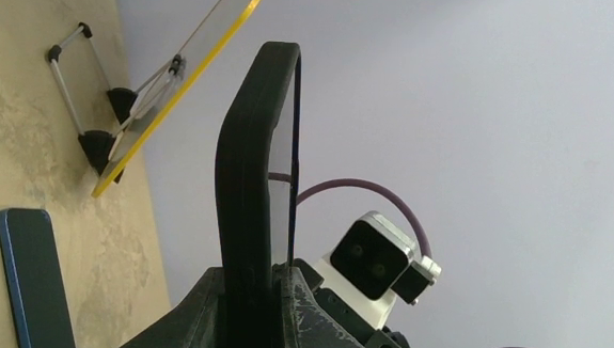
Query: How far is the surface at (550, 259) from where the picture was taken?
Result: About 79.1 centimetres
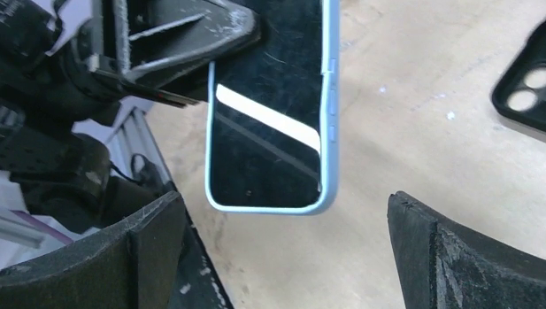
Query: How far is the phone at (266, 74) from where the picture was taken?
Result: About 18.8 centimetres
